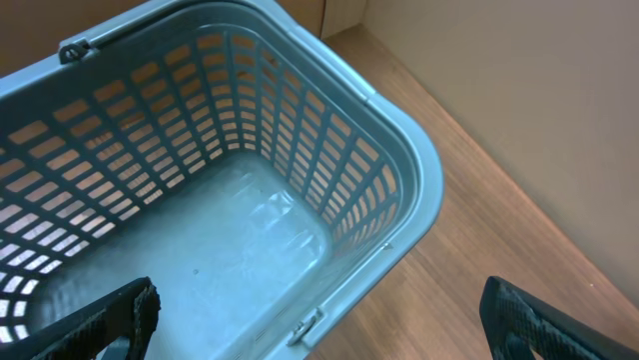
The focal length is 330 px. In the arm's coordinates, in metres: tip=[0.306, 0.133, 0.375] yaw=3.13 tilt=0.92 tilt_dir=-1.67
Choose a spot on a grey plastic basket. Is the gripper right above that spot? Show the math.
Grey plastic basket: at (203, 83)
Where the gripper would land: (297, 317)
Gap right in the image ~ -0.112 m
Gap up in the image ~ 0.250 m
Image right, in the arm's axes = (cos(yaw), sin(yaw)) = (cos(3.13), sin(3.13)) = (-1.000, 0.012)
Image up, in the arm's axes = (-sin(yaw), cos(yaw)) = (-0.012, -1.000)
Move = gap right * image right + gap up * image up = -0.112 * (-1.000, 0.012) + 0.250 * (-0.012, -1.000) = (0.109, -0.251) m
New position = tip + move = (0.306, 0.133) + (0.109, -0.251) = (0.415, -0.118) m
Length of the move = sqrt(0.109**2 + (-0.251)**2) = 0.274 m
Lined up (within 0.02 m)? 0.274 >= 0.02, so no
